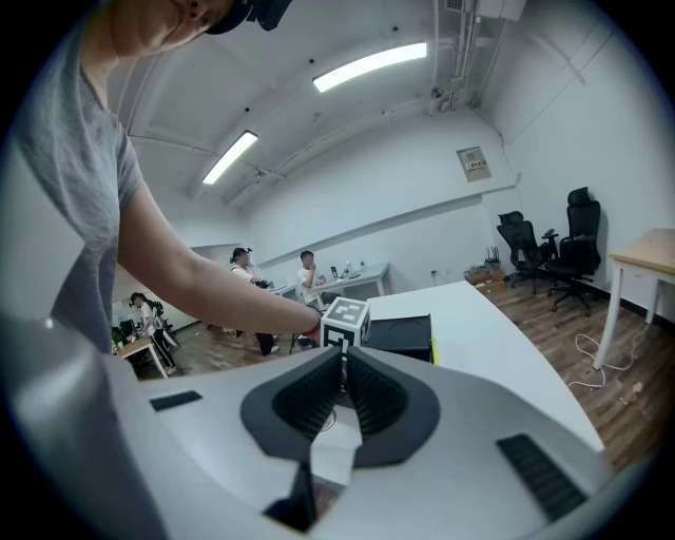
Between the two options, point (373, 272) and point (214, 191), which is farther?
point (214, 191)

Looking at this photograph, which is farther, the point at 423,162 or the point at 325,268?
the point at 325,268

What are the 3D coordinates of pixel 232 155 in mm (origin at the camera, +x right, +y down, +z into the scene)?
(-1441, -1493, 1607)

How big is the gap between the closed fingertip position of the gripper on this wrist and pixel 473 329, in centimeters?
52.3

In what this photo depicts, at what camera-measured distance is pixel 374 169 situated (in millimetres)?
2363

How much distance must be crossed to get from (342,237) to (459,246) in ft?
6.507

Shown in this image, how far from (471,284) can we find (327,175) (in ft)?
9.915

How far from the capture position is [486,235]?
78.83 inches

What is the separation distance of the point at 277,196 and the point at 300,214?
724 millimetres

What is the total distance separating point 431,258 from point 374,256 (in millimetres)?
948

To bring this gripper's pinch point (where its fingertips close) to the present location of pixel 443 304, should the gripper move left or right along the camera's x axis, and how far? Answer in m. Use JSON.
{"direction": "right", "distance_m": 0.457}

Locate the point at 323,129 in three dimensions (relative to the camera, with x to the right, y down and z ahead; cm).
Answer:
(-30.9, -229.8, 213.7)

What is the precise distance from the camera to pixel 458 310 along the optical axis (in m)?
0.539

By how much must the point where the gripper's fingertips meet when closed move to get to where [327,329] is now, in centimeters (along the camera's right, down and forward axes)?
(-1.5, 4.1, 13.1)

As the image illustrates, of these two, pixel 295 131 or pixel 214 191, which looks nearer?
pixel 295 131

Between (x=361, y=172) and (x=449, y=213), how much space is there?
1585 mm

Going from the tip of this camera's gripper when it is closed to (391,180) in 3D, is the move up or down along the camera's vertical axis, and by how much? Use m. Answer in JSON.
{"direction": "up", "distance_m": 1.459}

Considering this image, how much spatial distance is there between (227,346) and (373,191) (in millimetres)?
3881

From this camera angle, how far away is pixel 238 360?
1985 mm

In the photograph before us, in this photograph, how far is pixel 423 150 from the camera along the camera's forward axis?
2028 millimetres

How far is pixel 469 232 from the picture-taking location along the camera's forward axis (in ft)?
6.899

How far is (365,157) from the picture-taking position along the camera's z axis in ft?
7.761

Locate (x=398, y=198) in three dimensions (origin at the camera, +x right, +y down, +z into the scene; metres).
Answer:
(0.888, -1.110, 2.347)

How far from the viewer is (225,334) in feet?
10.352

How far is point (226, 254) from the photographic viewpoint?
4016 millimetres
